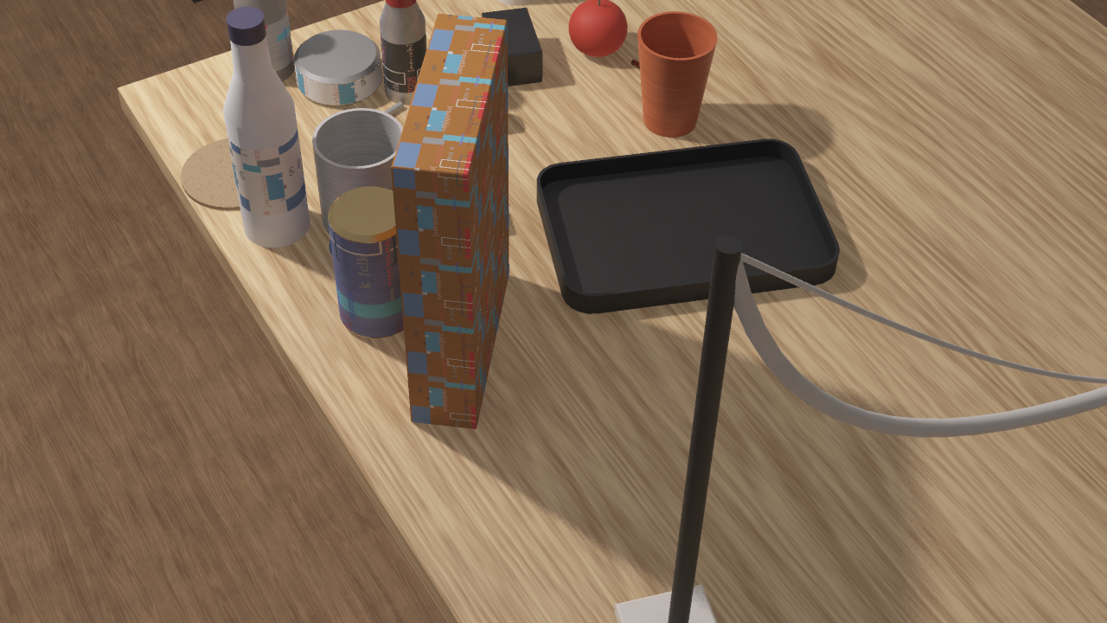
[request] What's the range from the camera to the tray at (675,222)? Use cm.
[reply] Approx. 146 cm.
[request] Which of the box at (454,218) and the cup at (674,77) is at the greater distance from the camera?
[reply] The cup.
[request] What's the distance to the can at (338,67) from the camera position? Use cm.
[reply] Approx. 155 cm.
